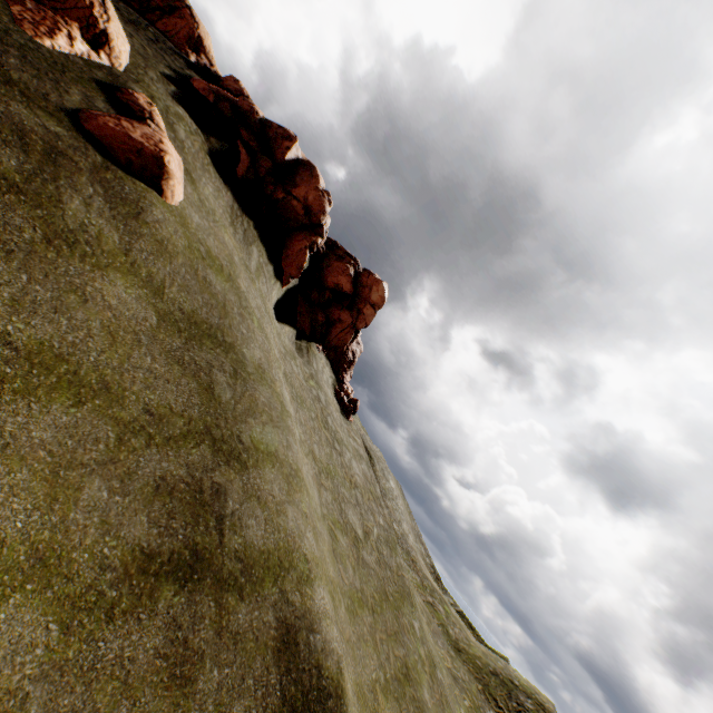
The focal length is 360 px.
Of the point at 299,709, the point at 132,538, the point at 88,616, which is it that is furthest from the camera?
the point at 299,709

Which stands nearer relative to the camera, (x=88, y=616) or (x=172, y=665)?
(x=88, y=616)

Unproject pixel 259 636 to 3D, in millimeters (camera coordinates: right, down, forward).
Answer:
(-2322, 6674, 8492)

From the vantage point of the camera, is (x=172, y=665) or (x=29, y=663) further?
(x=172, y=665)

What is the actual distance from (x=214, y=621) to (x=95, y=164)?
11.7 metres

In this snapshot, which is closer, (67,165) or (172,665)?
(172,665)

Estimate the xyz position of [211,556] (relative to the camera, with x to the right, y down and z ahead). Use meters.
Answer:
(-3.38, 4.65, 8.30)

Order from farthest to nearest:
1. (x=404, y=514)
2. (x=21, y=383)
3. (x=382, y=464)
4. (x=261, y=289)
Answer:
(x=404, y=514) > (x=382, y=464) > (x=261, y=289) > (x=21, y=383)

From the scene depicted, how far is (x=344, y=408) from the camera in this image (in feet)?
96.8

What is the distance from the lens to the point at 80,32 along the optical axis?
12359mm

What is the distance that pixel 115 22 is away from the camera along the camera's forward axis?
13.3m

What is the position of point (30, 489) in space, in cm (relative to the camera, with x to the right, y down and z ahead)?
(-545, 223, 596)

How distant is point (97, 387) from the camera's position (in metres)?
7.70

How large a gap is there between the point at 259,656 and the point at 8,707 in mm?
4811

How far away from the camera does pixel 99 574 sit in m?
6.41

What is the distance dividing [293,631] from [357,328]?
24.1m

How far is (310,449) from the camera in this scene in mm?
18703

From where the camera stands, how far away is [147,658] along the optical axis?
21.1 feet

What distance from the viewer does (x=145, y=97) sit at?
42.9ft

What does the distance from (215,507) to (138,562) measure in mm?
2142

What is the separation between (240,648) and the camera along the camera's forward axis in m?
7.96

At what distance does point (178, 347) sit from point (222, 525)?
5.05 metres

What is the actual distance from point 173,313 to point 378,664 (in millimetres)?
16407
